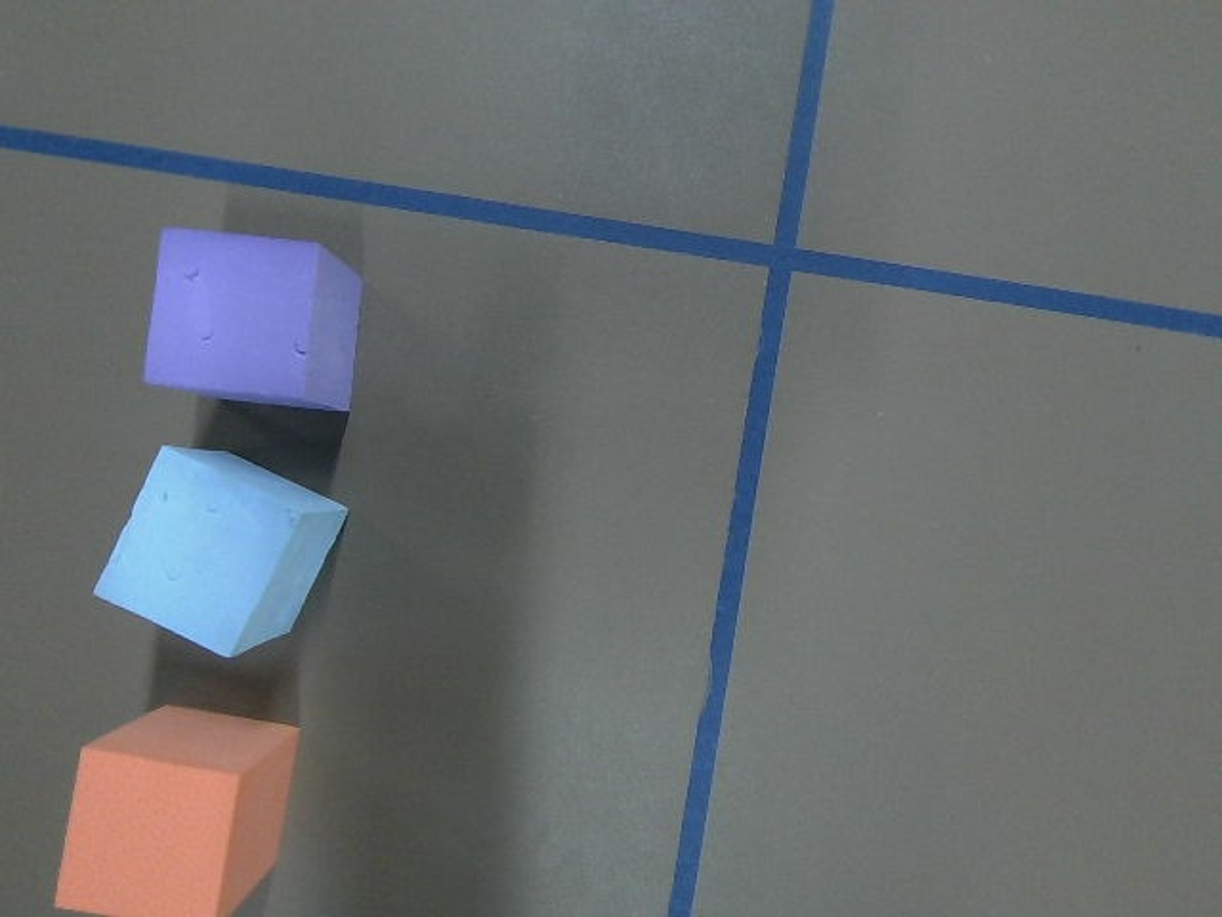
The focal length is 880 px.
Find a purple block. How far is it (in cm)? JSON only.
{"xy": [256, 314], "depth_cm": 33.4}
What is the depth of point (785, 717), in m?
0.390
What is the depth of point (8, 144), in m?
0.397
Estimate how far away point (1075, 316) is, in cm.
39.5
